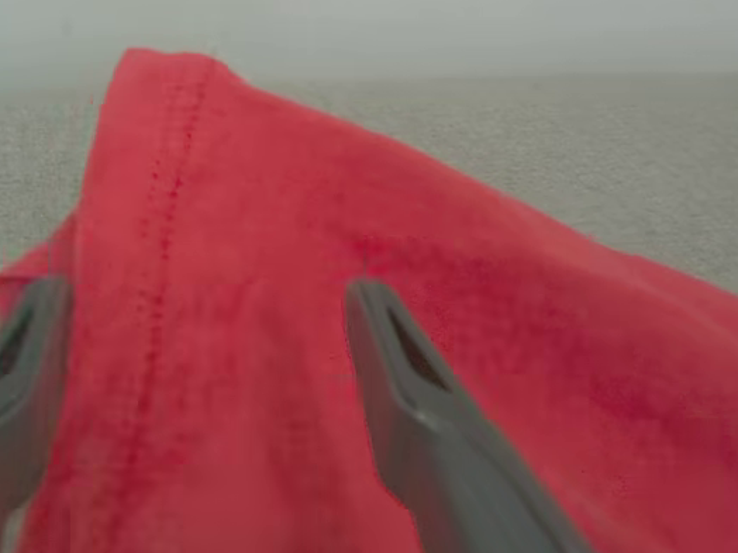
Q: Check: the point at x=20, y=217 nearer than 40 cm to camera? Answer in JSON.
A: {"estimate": true}
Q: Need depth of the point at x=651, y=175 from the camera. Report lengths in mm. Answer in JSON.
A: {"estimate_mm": 336}
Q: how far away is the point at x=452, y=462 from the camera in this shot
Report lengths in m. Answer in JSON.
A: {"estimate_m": 0.081}
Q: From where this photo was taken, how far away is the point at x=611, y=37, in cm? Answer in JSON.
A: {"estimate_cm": 63.1}
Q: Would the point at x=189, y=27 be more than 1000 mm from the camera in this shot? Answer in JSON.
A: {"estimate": false}
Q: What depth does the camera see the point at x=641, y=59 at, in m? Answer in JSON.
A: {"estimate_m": 0.667}
